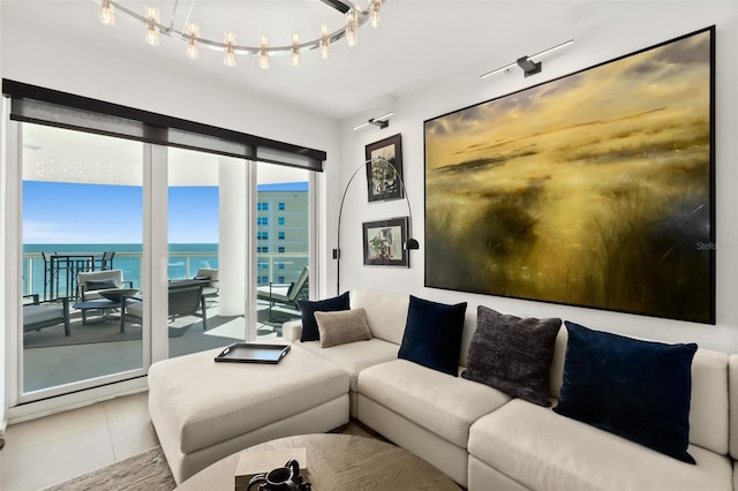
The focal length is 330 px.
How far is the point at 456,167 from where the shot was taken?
9.23ft

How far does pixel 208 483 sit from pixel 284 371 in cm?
101

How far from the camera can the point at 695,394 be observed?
5.04 feet

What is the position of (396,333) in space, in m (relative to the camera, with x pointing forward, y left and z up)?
(2.91, -0.24, -0.77)

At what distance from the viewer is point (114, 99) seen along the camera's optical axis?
2.61 m

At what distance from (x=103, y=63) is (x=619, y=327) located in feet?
13.4

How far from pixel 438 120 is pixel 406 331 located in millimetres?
1841

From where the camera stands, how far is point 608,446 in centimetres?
145

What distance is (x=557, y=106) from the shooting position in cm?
223

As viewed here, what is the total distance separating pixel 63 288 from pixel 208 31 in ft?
7.55

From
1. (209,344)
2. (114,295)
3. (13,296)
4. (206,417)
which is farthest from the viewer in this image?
(209,344)

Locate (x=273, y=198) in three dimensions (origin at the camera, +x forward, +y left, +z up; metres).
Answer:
(3.80, 1.09, 0.53)

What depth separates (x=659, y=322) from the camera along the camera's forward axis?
74.2 inches

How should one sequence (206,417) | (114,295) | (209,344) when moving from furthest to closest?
(209,344)
(114,295)
(206,417)

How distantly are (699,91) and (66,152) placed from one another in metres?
4.25

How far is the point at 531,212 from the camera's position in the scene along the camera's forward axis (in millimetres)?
2354

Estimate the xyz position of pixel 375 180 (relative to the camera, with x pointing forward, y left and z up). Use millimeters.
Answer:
(3594, -68, 703)

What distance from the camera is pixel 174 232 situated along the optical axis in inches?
121

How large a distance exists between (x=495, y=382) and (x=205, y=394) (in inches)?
66.2

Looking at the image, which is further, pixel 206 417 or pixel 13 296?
pixel 13 296

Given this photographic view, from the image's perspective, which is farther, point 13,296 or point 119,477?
point 13,296

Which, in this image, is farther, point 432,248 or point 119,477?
point 432,248

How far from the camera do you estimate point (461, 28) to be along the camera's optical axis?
2.30 metres
